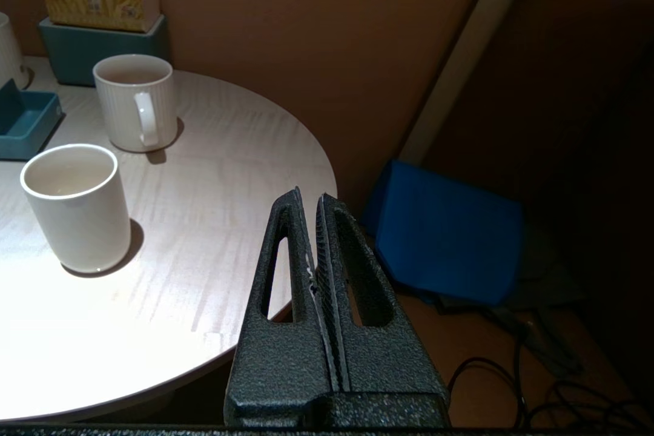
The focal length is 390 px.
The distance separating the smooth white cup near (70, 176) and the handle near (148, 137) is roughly 14 cm.
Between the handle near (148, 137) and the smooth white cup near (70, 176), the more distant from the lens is the handle.
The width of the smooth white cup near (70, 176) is 7 cm.
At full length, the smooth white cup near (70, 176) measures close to 12 cm.
